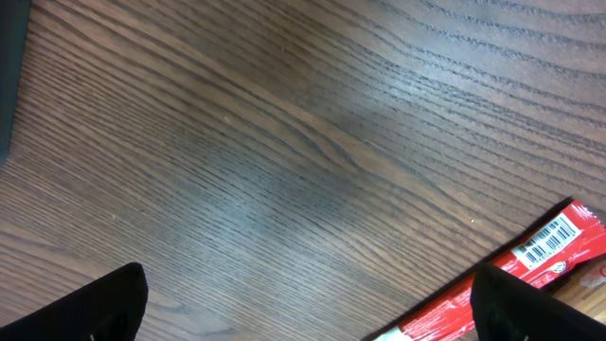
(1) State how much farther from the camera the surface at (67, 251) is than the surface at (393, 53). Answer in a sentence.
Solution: The distance from the camera to the surface at (67, 251) exceeds that to the surface at (393, 53) by 6.0 cm.
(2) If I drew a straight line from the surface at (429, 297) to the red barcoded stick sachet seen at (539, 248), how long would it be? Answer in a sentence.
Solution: The surface at (429, 297) and the red barcoded stick sachet seen at (539, 248) sit about 6.9 cm from each other.
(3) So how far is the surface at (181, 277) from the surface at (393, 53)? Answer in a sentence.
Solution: The vector from the surface at (181, 277) to the surface at (393, 53) has a length of 19.0 cm.
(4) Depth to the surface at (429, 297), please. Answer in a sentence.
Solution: The estimated depth of the surface at (429, 297) from the camera is 19.6 cm.
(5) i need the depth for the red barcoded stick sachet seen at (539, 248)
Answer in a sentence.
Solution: From the lens, the red barcoded stick sachet seen at (539, 248) is about 17.1 cm away.
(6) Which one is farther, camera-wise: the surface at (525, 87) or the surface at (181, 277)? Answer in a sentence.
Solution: Depth comparison of the surface at (525, 87) and the surface at (181, 277): the farther is the surface at (181, 277).
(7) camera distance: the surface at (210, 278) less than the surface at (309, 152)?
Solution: no
